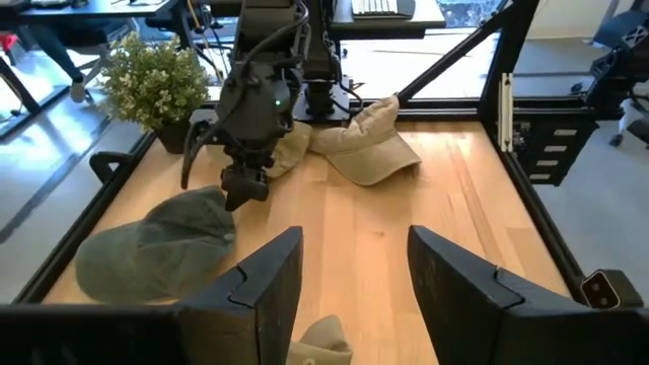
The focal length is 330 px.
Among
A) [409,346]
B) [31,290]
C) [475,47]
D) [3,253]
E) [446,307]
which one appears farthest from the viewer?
[3,253]

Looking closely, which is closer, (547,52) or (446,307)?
(446,307)

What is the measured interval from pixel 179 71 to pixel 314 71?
9.73 inches

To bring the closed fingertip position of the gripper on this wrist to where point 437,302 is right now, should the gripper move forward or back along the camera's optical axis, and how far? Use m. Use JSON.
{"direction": "back", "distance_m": 0.026}

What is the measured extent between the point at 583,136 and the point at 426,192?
17.52 inches

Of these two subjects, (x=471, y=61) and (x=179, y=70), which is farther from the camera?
(x=471, y=61)

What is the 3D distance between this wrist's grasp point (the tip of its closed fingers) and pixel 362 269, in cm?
37.9

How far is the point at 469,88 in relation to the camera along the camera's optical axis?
0.768m

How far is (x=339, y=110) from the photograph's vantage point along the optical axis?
0.741 m

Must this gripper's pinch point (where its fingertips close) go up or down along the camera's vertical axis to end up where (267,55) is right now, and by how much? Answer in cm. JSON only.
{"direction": "up", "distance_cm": 16.6}

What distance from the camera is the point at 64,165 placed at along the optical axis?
6.746ft

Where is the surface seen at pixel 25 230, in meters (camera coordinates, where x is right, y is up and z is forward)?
(-1.549, -0.230, 1.668)

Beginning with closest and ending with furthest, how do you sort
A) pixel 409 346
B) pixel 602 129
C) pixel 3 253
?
pixel 409 346
pixel 3 253
pixel 602 129

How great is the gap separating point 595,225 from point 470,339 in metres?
1.956

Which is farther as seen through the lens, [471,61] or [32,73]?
[32,73]

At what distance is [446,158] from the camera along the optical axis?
0.644m

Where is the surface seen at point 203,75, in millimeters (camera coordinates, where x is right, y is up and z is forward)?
(-234, 208, 617)

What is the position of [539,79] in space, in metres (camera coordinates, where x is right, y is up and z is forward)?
(1.673, 0.838, 2.560)

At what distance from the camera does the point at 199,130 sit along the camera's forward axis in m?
0.406

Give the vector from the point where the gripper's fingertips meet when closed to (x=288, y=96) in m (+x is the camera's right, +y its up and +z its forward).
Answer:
(-0.053, 0.117, 0.251)

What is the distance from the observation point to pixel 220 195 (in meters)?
0.533

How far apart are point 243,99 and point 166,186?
1.188 ft

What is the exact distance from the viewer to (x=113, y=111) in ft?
1.921

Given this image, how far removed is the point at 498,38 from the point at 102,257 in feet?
2.481

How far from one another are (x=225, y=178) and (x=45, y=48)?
280.0 centimetres

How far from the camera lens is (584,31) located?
300.6 cm

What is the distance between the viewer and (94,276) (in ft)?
1.460
